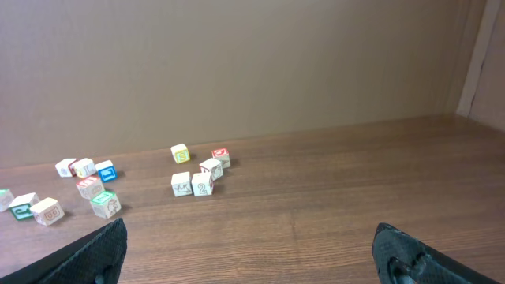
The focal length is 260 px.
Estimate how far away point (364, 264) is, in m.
0.290
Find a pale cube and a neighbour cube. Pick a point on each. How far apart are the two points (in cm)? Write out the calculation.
Pale cube: at (202, 182), depth: about 43.2 cm
Neighbour cube: at (46, 210), depth: about 40.9 cm
Offset in the image plane: about 25.2 cm
Depth offset = 43.2 - 40.9 = 2.3 cm
Distance = sqrt(offset in the image plane^2 + depth offset^2) = sqrt(25.2^2 + 2.3^2) = 25.3 cm
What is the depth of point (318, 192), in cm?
41.6
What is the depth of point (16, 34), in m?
0.519
